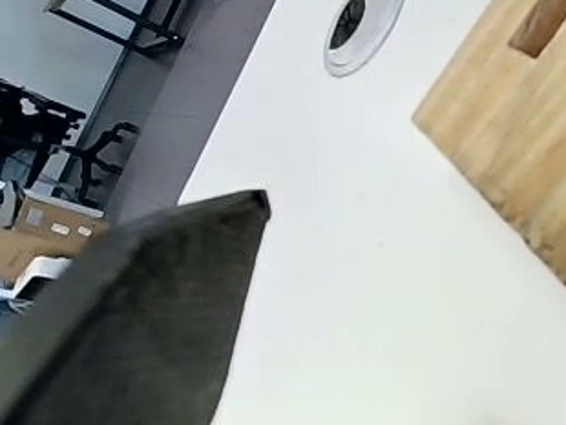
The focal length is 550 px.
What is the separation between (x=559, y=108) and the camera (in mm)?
123

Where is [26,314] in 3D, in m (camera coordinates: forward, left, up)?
(0.067, 0.025, -0.010)

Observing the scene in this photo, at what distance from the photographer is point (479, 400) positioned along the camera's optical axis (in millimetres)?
159

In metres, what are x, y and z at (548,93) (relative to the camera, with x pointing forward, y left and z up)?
(0.128, -0.067, 0.030)

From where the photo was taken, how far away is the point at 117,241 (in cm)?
7.4

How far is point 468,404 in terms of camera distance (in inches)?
6.40

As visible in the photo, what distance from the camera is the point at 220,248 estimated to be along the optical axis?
0.289ft

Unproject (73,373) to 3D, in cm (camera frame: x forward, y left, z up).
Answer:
(6.1, 1.9, -1.5)

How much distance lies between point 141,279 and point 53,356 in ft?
0.04

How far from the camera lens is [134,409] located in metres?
0.07

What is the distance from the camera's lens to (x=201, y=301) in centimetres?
8.2

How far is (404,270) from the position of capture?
215 millimetres

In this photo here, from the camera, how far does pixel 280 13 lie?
479 millimetres
